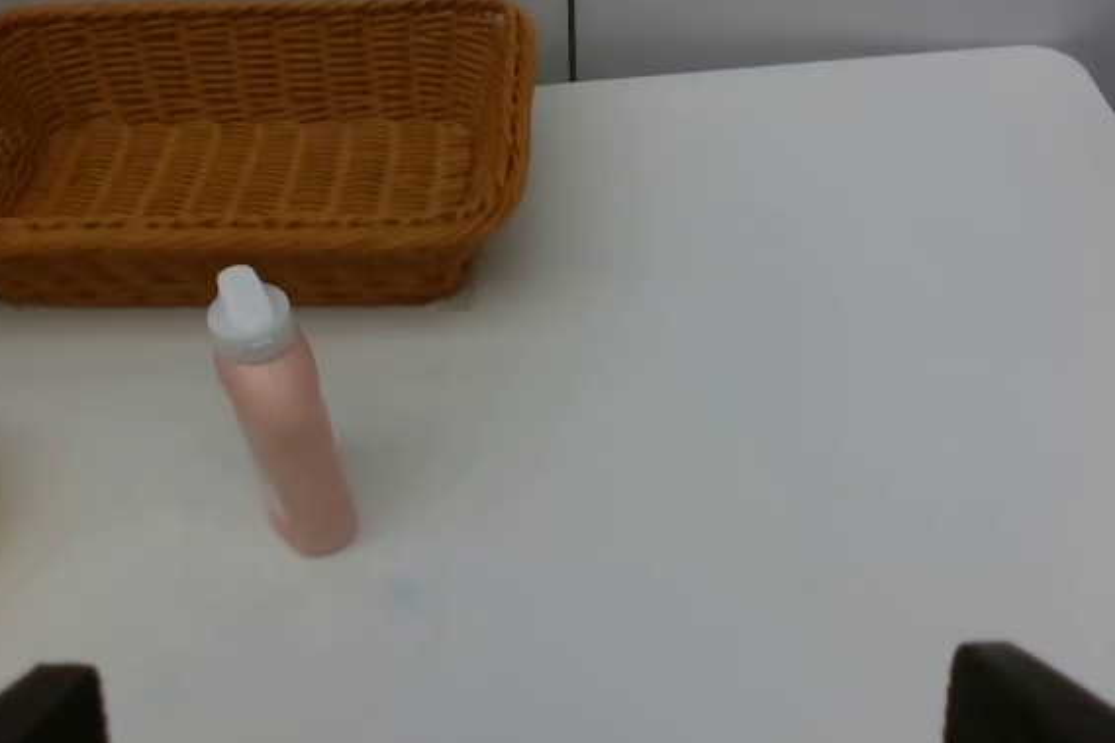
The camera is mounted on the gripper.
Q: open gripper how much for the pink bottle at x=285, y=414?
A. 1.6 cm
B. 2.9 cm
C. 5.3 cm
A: B
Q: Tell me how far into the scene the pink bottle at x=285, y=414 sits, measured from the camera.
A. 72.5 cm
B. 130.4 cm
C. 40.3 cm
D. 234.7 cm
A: C
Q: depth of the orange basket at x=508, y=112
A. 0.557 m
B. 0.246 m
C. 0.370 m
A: A
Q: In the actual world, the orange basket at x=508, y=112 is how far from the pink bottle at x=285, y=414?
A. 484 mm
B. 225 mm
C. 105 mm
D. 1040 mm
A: B
